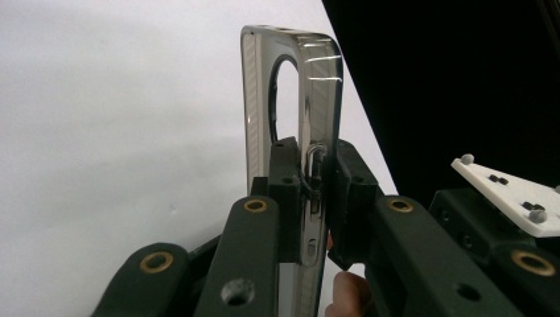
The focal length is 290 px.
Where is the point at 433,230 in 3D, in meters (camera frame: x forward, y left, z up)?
(0.061, -0.033, -0.015)

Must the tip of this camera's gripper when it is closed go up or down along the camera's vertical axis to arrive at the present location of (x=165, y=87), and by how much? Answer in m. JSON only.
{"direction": "up", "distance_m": 0.056}

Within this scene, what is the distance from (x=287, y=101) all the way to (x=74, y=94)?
0.214 m

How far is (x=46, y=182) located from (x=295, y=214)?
142 millimetres

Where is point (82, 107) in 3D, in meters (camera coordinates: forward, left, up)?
(0.170, 0.118, 0.030)

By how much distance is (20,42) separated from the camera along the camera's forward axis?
15.6 cm

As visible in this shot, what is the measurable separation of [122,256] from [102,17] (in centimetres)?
15.9

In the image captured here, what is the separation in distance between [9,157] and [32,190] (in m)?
0.019

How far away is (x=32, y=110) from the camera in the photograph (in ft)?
0.496

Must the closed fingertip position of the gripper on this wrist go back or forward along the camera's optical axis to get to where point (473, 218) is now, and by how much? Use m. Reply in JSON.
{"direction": "forward", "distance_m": 0.043}

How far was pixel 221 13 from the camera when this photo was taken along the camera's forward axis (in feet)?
0.952

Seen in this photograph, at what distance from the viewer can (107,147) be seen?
17.4 cm

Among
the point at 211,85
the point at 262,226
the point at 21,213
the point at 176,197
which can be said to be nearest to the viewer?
the point at 262,226

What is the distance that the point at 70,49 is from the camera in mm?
174

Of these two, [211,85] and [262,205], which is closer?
[262,205]

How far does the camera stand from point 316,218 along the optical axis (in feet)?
0.286

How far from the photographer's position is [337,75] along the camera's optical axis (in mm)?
79

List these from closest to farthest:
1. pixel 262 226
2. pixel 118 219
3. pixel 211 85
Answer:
1. pixel 262 226
2. pixel 118 219
3. pixel 211 85

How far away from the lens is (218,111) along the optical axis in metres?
0.250

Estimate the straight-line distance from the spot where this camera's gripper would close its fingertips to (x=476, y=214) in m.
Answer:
0.112

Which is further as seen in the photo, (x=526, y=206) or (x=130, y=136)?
(x=130, y=136)

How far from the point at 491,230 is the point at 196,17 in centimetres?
27.4

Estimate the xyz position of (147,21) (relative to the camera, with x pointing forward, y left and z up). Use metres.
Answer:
(0.221, 0.103, 0.106)

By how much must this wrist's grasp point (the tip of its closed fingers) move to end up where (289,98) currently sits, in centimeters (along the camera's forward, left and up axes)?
(22.9, -0.2, 7.3)

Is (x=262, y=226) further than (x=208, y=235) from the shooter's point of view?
No

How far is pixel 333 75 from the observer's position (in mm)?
79

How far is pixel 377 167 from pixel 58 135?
0.427m
